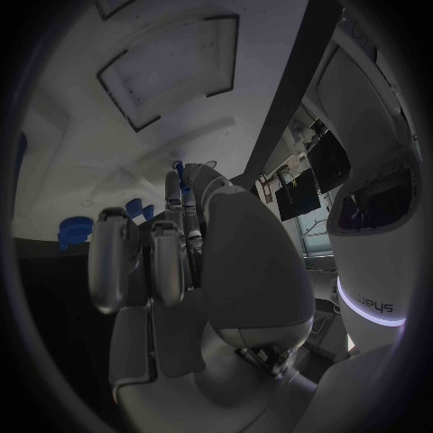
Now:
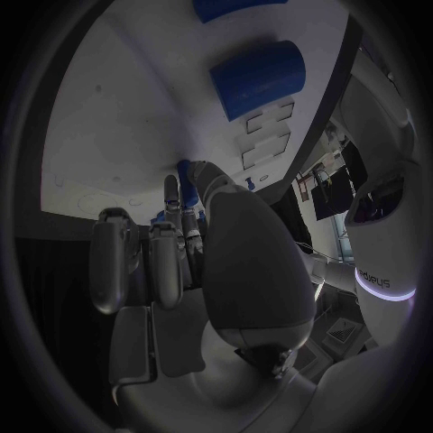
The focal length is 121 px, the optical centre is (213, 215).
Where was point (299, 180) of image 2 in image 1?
[262, 183]
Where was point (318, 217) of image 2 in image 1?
[283, 218]
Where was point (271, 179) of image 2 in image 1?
[225, 170]
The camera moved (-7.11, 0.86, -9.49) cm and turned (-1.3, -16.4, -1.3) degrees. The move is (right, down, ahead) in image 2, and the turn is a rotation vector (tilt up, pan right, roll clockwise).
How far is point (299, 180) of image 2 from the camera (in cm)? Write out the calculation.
Match in image 1: (262, 183)
Lens distortion: too large to triangulate
Estimated depth ≈ 208.8 cm
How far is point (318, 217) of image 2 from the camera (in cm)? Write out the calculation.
Match in image 1: (283, 218)
Lens distortion: too large to triangulate
Estimated depth ≈ 115.9 cm
